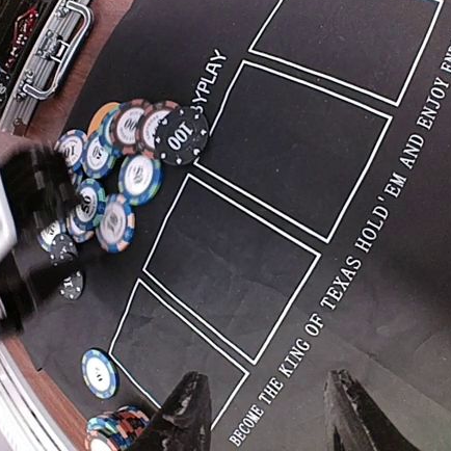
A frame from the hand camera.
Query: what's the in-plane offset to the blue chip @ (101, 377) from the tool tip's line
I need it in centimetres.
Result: left: 12.2 cm and down: 12.6 cm
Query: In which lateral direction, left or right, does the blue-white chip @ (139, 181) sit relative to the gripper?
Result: left
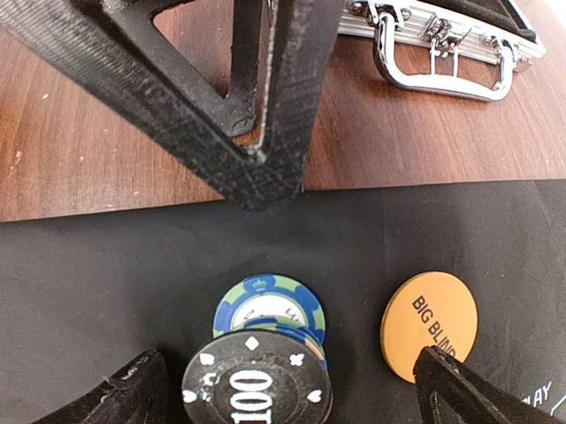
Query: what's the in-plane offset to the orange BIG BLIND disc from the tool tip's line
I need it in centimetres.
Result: right: 5.8 cm and up: 0.4 cm
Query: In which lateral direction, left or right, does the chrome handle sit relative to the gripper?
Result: right
